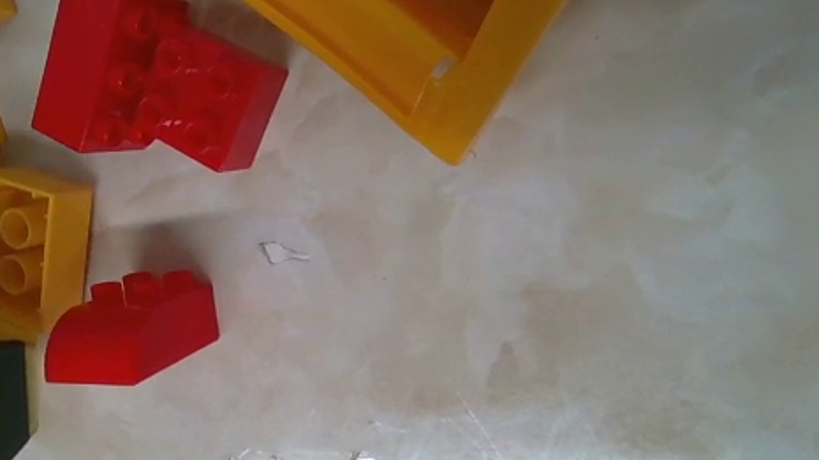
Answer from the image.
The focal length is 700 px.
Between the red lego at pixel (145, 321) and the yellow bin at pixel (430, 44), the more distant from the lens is the red lego.
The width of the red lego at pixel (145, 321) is 0.051 m.
